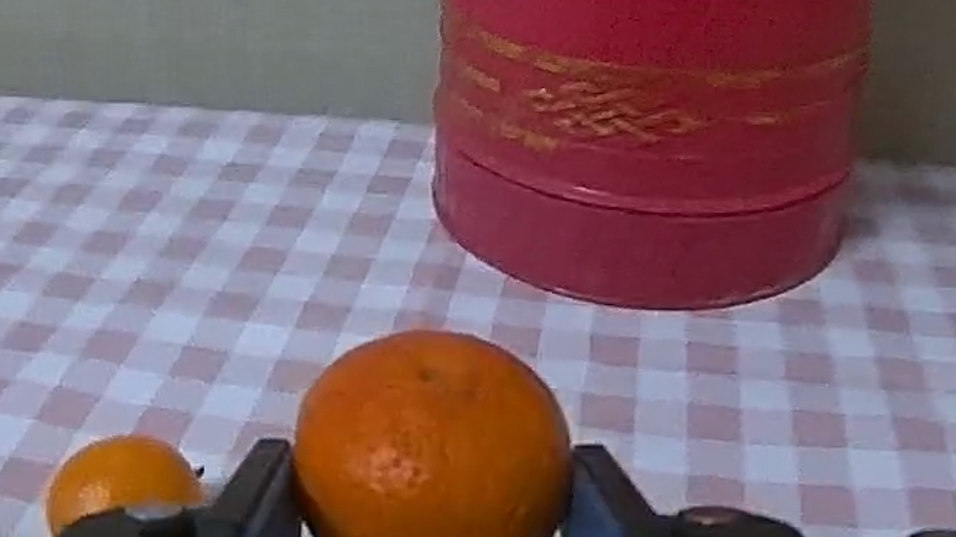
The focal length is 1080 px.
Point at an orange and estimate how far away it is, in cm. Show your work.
Position in the image: (430, 455)
Opposite edges: (296, 466), (568, 466)
Size in the image = 568 - 296 = 272 px
Real size: about 3.4 cm
Distance = focal length * real size / size in the image = 1080 * 3.4 / 272 = 13.5 cm
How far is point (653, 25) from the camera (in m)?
0.30
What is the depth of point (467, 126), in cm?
35.0
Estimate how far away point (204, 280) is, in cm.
34.6
